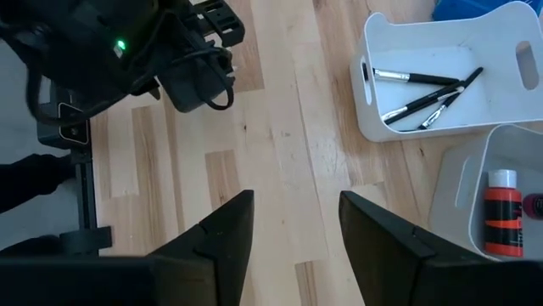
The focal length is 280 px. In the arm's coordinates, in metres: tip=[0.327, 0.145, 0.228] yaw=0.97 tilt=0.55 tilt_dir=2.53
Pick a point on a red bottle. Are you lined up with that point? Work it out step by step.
Red bottle: at (502, 195)
Where the gripper would land: (278, 206)
Gap right in the picture: about 0.264 m
Gap up in the picture: about 0.015 m
Picture right, in the arm's axes = (cos(yaw), sin(yaw)) = (cos(0.97), sin(0.97)) = (0.565, 0.825)
Picture up, in the arm's axes = (-sin(yaw), cos(yaw)) = (-0.825, 0.565)
Move = gap right * picture right + gap up * picture up = 0.264 * (0.565, 0.825) + 0.015 * (-0.825, 0.565) = (0.137, 0.226) m
Target = tip + move = (0.327, 0.145) + (0.137, 0.226) = (0.464, 0.371) m
Distance to move = sqrt(0.137^2 + 0.226^2) = 0.264 m
Lined up (within 0.02 m)? 0.264 >= 0.02, so no
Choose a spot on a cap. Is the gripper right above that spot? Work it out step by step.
Cap: at (502, 178)
Where the gripper would land: (278, 206)
Gap right in the picture: about 0.269 m
Gap up in the picture: about 0.035 m
Picture right, in the arm's axes = (cos(yaw), sin(yaw)) = (cos(0.97), sin(0.97)) = (0.565, 0.825)
Picture up, in the arm's axes = (-sin(yaw), cos(yaw)) = (-0.825, 0.565)
Move = gap right * picture right + gap up * picture up = 0.269 * (0.565, 0.825) + 0.035 * (-0.825, 0.565) = (0.123, 0.242) m
Target = tip + move = (0.327, 0.145) + (0.123, 0.242) = (0.450, 0.387) m
Distance to move = sqrt(0.123^2 + 0.242^2) = 0.271 m
Lined up (within 0.02 m)? 0.271 >= 0.02, so no
